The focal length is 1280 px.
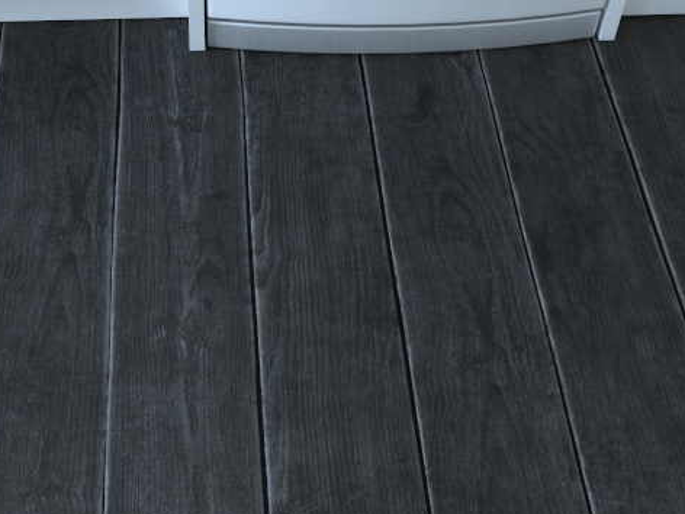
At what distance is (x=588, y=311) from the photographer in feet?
5.20

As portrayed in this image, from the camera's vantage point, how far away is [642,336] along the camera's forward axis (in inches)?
61.7

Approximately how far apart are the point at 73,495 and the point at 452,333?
478mm

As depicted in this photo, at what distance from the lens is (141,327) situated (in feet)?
5.00

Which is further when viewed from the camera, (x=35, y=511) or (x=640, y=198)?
(x=640, y=198)

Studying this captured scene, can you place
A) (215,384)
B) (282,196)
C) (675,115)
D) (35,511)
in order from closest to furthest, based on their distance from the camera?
1. (35,511)
2. (215,384)
3. (282,196)
4. (675,115)

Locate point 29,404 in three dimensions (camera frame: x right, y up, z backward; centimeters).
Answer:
(-35, -17, -145)

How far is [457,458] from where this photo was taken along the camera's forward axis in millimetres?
1450

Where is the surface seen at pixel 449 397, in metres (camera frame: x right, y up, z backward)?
(0.12, -0.16, -1.50)

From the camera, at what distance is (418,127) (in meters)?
1.75

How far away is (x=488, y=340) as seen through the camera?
1547 mm

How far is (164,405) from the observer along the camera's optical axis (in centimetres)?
146

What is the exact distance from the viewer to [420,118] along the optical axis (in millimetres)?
1763

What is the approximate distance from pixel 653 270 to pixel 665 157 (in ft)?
0.66

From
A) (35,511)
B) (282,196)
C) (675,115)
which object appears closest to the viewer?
(35,511)

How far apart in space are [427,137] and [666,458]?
531 millimetres

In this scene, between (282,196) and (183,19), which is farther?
(183,19)

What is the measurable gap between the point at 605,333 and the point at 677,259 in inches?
6.2

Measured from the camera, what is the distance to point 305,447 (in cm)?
144

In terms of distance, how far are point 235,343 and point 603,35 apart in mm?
755

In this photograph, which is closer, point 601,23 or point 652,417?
point 652,417

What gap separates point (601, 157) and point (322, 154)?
1.24ft

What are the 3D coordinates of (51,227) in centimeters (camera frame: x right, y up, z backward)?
(-37, 4, -161)
